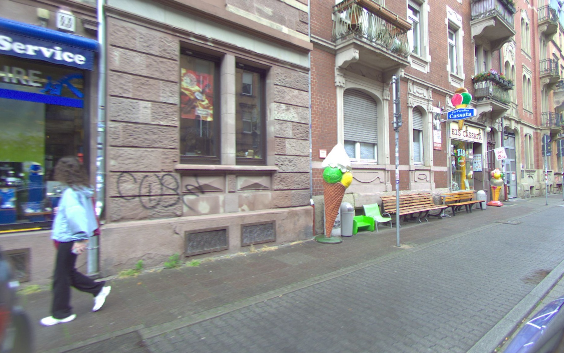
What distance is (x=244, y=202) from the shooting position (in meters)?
5.91

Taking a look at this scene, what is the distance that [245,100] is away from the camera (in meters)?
8.38

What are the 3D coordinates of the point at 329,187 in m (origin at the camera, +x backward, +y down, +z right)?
(-6.51, 0.22, 1.00)

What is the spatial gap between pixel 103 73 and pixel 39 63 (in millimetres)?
736

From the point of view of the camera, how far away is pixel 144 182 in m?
4.73

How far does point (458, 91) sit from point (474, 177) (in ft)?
17.0

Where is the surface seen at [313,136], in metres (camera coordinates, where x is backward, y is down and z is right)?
(-7.25, -0.90, 0.74)

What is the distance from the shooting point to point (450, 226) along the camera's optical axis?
8.47 m

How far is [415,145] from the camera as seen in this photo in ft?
35.4

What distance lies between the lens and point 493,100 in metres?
13.3

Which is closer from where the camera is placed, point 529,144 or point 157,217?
point 157,217

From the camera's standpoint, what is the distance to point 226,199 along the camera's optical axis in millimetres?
5636

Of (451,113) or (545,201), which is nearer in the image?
(451,113)

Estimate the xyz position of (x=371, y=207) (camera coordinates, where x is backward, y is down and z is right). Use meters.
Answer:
(-8.38, 0.80, 2.41)

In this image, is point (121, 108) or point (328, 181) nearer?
point (121, 108)

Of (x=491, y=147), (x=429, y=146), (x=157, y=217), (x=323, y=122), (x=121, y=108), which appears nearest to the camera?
(x=121, y=108)

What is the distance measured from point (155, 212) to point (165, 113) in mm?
1493

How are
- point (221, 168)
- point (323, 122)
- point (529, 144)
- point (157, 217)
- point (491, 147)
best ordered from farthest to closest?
1. point (529, 144)
2. point (491, 147)
3. point (323, 122)
4. point (221, 168)
5. point (157, 217)

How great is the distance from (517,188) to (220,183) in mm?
19416

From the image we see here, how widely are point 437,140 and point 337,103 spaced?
5.49m

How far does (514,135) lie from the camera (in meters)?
18.1

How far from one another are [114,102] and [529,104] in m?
23.5

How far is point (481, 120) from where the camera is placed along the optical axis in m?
14.0
